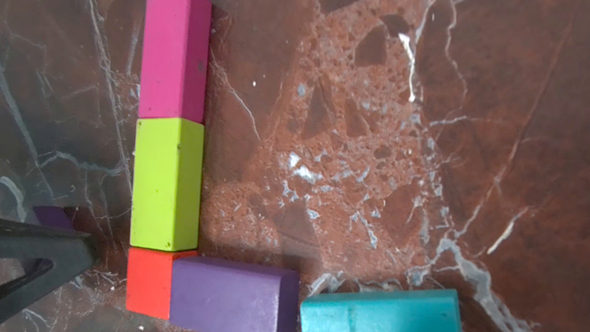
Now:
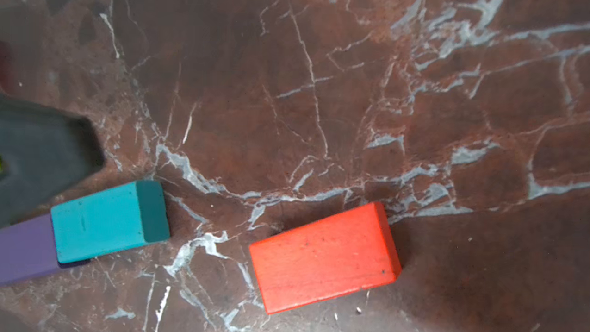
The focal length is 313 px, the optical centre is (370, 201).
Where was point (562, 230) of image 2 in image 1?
out of view
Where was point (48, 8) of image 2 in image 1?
[320, 1]
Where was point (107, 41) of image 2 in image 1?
[399, 74]
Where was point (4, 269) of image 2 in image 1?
[196, 314]
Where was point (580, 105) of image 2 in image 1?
out of view
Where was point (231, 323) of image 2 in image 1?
out of view
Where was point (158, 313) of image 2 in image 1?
out of view
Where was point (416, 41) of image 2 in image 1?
out of view
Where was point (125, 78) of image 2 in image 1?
[415, 132]
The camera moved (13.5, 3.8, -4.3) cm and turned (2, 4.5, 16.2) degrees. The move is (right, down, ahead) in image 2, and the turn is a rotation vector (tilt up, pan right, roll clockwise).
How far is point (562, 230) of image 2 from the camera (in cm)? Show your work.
Match in image 1: out of view, so can't triangulate
Estimated depth ≈ 11.8 cm
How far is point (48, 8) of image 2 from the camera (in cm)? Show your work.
Match in image 1: (320, 1)
Lens distortion: small, but non-square pixels can throw off triangulation
Estimated depth ≈ 18.4 cm
